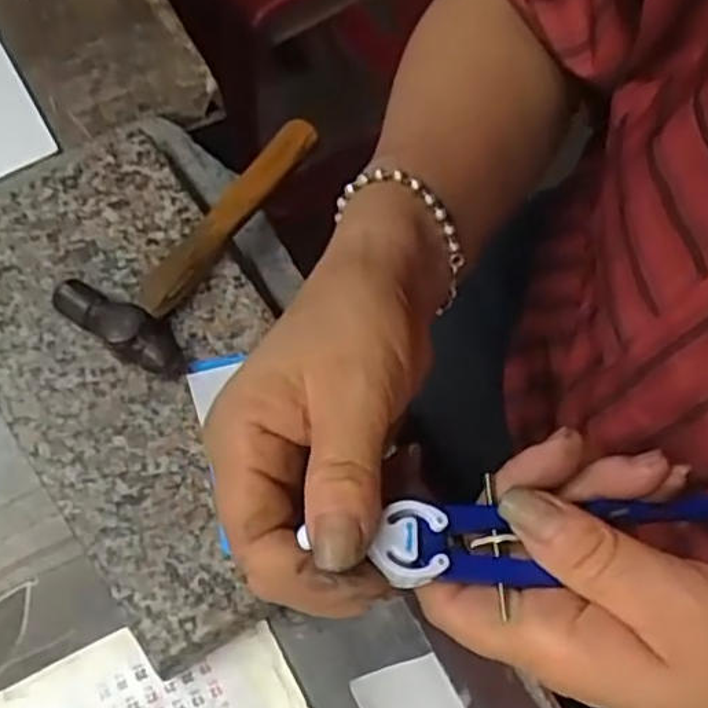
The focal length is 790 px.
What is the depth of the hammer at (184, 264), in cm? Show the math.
Edge pixels: (58, 314), (317, 131)
True size parallel to the image plane ≈ 15.2 cm
Size in the image = √((317 - 58)² + (314 - 131)²) = 317 px
Depth = focal length · true size / size in the image = 790 · 15.2 / 317 = 37.9 cm
